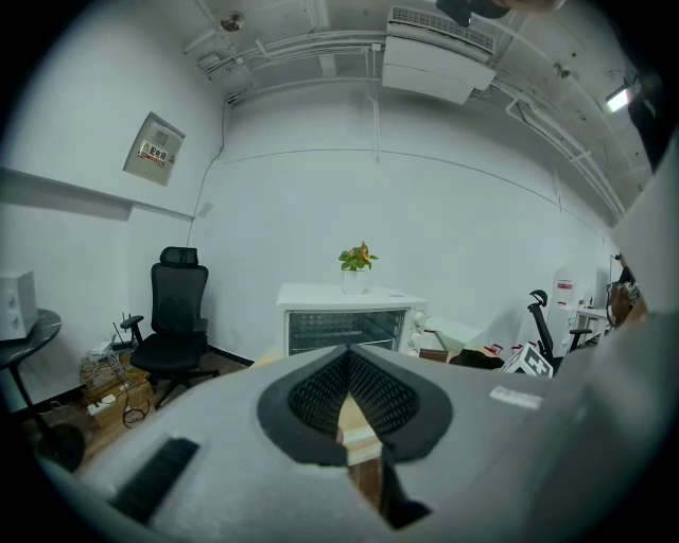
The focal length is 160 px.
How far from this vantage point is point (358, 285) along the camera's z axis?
0.448m

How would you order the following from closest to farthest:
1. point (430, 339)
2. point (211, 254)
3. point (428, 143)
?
point (430, 339), point (428, 143), point (211, 254)

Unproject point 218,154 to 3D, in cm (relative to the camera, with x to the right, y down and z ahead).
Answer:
(-141.0, -129.9, 129.6)

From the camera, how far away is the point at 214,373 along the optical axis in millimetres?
1045

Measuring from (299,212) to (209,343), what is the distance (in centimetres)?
177.5

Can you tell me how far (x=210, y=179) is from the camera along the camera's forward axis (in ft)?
4.194

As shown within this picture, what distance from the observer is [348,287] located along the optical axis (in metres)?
0.446

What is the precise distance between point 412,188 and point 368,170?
0.390m

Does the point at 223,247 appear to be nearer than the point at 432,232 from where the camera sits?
No

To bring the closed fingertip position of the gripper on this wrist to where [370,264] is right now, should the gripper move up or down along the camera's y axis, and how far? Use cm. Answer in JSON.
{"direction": "up", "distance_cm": 6.7}

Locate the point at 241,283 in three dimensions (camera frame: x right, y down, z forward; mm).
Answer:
(-946, 135, 1340)

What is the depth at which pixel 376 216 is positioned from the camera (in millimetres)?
1213

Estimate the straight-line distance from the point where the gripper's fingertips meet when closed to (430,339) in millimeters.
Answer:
631

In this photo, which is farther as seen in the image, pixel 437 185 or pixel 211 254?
pixel 211 254

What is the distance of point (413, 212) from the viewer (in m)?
1.186

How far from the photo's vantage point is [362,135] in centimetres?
119.9

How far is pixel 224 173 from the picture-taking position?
1.333 meters

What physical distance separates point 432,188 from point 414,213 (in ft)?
0.974

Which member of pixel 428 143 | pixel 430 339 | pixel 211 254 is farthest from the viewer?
pixel 211 254

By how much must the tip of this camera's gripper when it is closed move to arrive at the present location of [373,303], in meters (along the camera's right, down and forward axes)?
(0.067, 0.031, 0.272)

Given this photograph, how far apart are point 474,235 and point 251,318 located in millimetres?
2135

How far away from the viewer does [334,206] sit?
1.239 m

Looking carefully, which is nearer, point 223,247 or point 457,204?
point 457,204

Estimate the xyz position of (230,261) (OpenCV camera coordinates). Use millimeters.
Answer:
(-1071, -75, 1344)

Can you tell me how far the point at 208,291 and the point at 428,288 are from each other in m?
2.109

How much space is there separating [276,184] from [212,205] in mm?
782

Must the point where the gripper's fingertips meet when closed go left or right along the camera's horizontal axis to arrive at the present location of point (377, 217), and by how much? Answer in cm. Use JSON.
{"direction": "right", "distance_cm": 25.9}
